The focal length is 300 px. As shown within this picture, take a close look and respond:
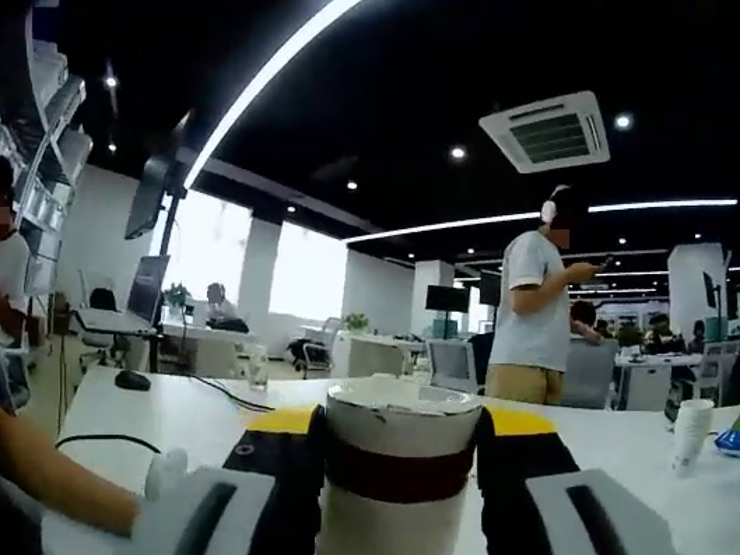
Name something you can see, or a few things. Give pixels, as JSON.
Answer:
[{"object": "lid", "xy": [403, 397]}]

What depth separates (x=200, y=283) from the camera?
145.14 inches

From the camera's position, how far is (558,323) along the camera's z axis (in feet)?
3.596

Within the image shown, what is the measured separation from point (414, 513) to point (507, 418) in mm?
48

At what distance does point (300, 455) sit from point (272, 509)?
25 mm

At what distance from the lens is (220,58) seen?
179.4cm

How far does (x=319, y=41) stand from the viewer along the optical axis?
1752 millimetres

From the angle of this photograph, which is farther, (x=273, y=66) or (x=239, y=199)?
(x=239, y=199)

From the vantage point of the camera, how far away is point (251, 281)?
4.270m

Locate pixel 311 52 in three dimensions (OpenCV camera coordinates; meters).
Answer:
(-0.531, -1.846, 1.873)

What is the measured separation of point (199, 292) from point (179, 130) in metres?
3.506

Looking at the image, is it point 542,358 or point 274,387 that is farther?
point 542,358

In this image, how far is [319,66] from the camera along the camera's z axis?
2.029m

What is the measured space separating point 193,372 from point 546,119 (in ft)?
11.609

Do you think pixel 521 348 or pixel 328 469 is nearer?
pixel 328 469

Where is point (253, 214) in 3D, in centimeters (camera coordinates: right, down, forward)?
(-191.2, -101.9, 449.0)

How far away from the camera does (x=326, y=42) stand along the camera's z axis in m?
1.766

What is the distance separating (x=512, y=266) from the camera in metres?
1.182
